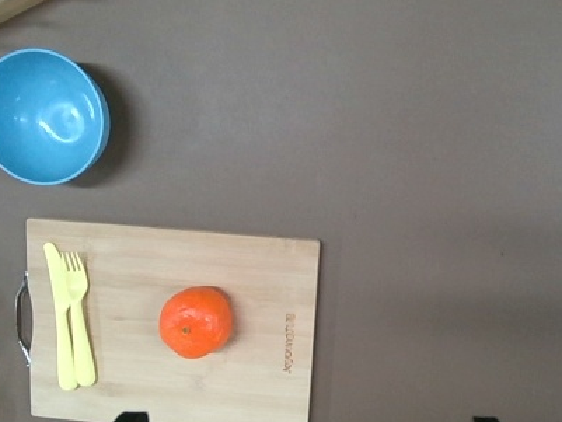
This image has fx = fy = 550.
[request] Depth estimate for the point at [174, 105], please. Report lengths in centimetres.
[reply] 61.4 cm
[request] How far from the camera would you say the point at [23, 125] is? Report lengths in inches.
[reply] 24.3 in
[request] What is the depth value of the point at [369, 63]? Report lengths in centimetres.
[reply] 57.7 cm
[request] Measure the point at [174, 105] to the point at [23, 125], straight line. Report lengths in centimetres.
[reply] 16.0 cm
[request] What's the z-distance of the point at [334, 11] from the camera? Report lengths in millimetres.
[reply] 578 mm
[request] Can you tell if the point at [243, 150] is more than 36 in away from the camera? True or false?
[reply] false
